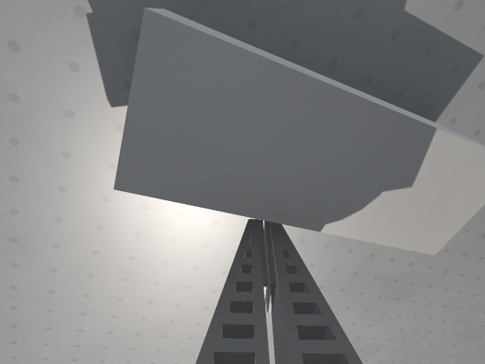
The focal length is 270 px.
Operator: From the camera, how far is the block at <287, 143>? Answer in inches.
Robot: 3.2
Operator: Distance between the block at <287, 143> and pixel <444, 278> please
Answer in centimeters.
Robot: 22.2
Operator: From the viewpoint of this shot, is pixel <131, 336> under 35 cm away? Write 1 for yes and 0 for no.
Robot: 1
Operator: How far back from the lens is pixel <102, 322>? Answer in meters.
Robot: 0.184
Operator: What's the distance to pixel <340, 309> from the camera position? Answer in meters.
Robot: 0.220
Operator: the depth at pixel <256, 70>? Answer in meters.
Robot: 0.069
